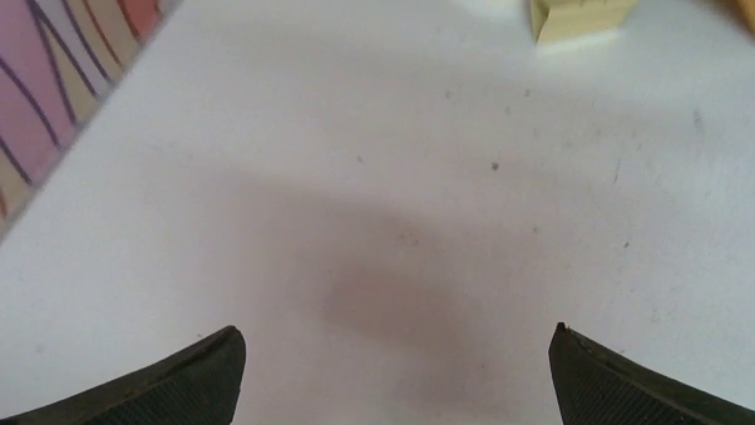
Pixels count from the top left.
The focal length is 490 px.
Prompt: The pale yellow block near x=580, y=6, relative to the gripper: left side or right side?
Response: right

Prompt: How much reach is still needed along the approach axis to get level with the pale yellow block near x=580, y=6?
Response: around 198 mm

